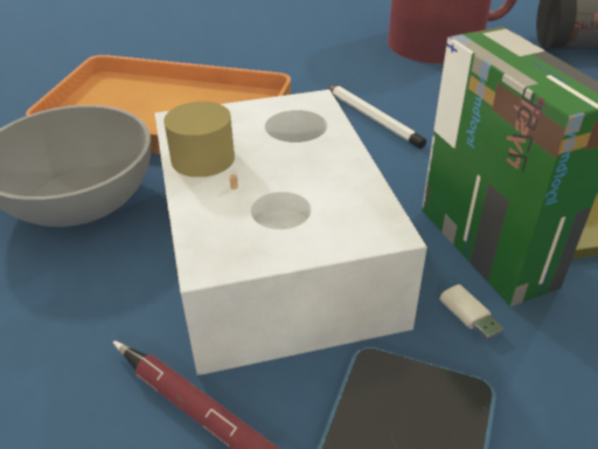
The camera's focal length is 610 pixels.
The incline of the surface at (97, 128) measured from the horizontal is 70°.
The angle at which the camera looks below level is 40°.
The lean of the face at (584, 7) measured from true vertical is 35°.
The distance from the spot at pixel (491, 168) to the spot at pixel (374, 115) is 19.2cm.
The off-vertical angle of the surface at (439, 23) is 0°.
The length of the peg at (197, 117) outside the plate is 2.8cm.
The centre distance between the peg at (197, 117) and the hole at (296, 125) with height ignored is 6.7cm.
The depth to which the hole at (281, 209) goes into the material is 1.3cm.
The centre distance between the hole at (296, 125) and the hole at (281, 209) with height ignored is 8.8cm.
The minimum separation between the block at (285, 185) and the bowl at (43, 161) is 0.6cm.
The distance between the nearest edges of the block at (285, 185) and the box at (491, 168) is 4.7cm.
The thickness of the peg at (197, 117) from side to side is 3.9cm.
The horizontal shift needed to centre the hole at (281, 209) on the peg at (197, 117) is 7.0cm.
